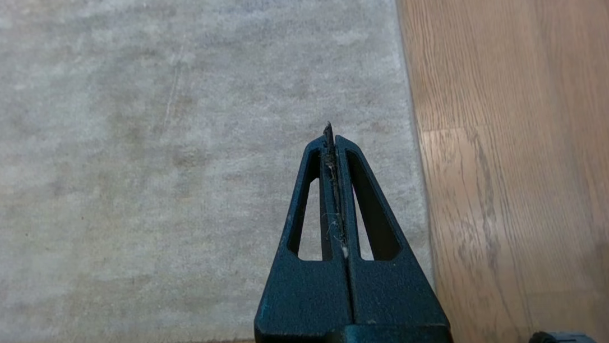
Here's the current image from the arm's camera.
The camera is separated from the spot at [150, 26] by 75 cm.
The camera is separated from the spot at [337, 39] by 71 cm.
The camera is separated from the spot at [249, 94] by 70 cm.
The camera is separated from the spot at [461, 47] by 70 cm.
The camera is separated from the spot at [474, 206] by 64 cm.
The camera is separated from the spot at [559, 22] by 70 cm.
